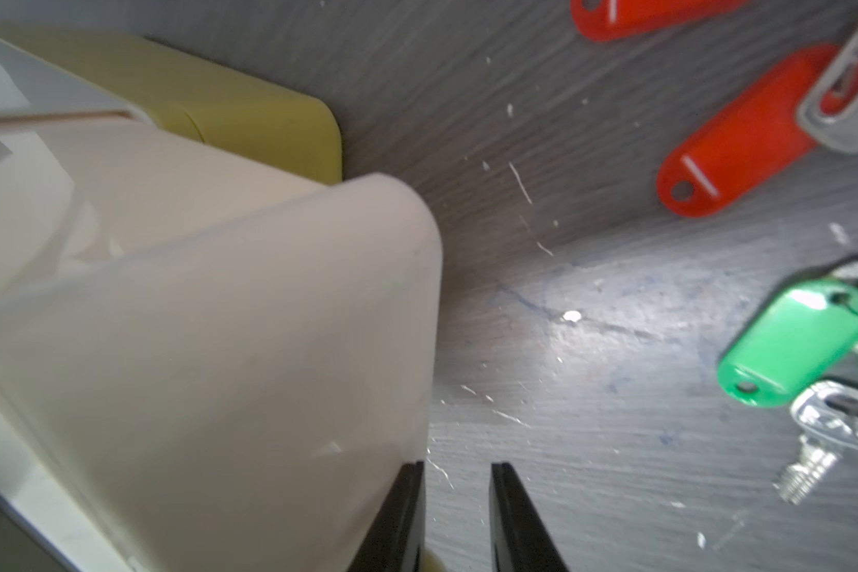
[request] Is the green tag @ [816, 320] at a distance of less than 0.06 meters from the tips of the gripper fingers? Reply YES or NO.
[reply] NO
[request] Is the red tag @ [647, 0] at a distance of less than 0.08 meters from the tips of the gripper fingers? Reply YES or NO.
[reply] NO
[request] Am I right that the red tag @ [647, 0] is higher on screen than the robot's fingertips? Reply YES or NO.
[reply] YES
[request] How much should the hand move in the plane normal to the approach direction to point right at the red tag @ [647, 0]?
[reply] right: 0.048 meters, then up: 0.109 meters
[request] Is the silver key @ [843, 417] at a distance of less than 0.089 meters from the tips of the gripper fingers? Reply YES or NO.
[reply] NO
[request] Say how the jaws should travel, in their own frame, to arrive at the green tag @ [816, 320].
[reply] right: 0.103 meters, then up: 0.032 meters, then forward: 0.025 meters
